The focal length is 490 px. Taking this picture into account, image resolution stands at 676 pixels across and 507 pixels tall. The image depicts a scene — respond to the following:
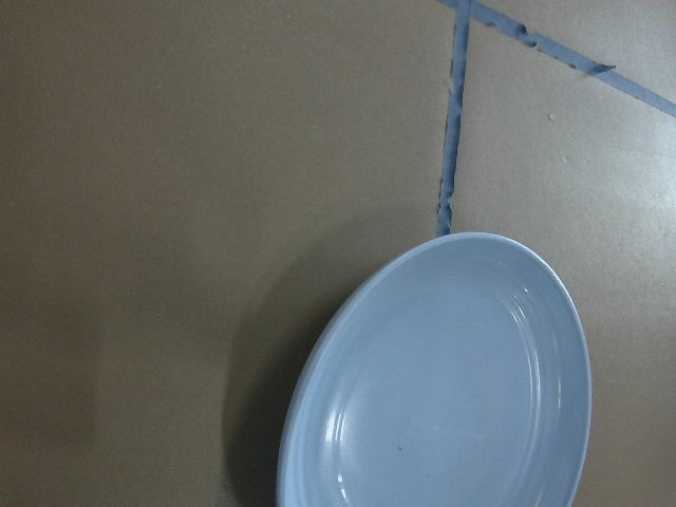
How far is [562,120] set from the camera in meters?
0.30

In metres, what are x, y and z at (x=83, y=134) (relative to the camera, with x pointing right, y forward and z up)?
(-0.086, 0.166, 0.041)

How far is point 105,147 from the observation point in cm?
17.0

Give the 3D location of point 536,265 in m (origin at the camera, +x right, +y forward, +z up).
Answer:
(0.103, 0.257, -0.005)

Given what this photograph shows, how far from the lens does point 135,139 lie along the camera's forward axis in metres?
0.17

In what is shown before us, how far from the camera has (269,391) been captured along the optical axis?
20.7 centimetres

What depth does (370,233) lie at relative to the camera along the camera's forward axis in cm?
23.1

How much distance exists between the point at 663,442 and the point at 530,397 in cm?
19.3

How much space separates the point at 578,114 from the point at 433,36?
0.13 meters

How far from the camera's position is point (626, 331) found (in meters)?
0.35

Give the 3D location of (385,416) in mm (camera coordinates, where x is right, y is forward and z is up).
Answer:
(22, 234, -76)

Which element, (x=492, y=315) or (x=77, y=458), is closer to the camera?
(x=77, y=458)

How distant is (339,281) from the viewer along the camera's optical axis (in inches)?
8.78

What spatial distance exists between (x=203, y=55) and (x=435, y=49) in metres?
0.12

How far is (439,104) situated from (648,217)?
217 mm

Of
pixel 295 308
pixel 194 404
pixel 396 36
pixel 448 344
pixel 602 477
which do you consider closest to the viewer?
pixel 194 404

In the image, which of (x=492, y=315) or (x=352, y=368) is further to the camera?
(x=492, y=315)

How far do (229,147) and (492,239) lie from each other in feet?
0.42

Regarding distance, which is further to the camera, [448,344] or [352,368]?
[448,344]

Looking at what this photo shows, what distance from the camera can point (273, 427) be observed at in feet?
0.69

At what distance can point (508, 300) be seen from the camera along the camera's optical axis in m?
0.27

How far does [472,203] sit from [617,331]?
17.1cm

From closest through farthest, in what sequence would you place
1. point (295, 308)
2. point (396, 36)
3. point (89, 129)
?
point (89, 129), point (295, 308), point (396, 36)
